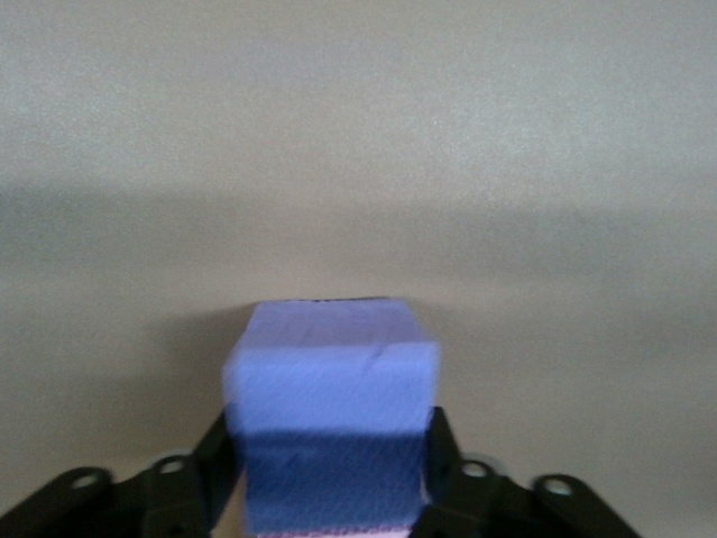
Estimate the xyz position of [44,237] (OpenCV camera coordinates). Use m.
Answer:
(-0.116, -0.012, 0.160)

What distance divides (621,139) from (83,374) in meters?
0.244

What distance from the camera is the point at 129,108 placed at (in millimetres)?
156

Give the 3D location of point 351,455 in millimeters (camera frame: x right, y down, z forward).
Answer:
(-2, 55, 126)

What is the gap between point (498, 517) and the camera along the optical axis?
0.330 ft

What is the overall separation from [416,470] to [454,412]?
0.253 feet

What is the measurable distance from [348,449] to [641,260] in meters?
0.163

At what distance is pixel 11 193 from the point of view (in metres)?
0.156

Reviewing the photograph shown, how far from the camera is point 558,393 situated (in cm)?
20.7

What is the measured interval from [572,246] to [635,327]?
0.182ft

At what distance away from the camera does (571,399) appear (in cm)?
20.9

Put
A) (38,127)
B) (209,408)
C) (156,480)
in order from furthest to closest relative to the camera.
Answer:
(209,408)
(38,127)
(156,480)

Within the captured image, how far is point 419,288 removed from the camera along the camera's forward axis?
18.6 centimetres

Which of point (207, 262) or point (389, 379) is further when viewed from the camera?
point (207, 262)

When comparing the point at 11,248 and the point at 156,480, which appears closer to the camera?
the point at 156,480

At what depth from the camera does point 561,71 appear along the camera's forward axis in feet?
0.578

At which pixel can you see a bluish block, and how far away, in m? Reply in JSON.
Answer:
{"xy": [331, 416], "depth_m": 0.124}

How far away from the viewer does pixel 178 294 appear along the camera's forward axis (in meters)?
0.171
